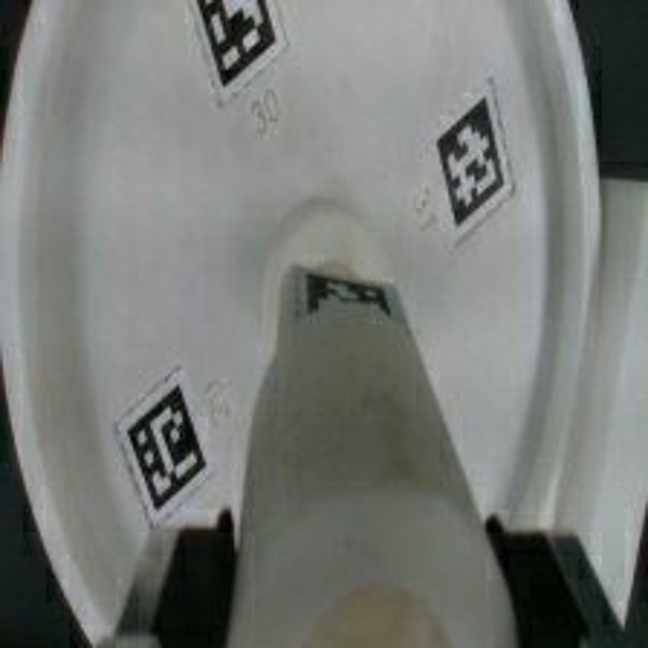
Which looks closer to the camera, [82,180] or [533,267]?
[82,180]

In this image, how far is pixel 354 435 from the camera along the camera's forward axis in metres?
0.066

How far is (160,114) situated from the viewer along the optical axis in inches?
5.85

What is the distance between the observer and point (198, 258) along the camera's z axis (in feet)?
0.506

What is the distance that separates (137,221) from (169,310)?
0.019m

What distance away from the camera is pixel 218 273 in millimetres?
156

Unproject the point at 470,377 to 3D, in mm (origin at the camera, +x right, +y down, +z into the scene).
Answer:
(54, 13, 174)

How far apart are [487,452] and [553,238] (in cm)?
5.1

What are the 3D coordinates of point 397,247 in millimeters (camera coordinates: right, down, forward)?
(25, -15, 165)

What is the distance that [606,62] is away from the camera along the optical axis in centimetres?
17.2

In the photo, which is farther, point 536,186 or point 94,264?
point 536,186

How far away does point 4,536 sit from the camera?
0.158 m

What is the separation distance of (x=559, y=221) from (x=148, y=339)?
0.487ft

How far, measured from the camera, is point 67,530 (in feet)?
0.473

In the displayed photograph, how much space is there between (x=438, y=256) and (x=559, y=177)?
47mm

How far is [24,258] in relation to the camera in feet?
0.457

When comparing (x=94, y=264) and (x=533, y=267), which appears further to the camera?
(x=533, y=267)

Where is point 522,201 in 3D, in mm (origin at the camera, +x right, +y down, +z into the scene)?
(72, -25, 170)

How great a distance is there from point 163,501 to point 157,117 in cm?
7.4

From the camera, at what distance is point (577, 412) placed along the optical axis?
166 mm

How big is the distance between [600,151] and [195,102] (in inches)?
5.89
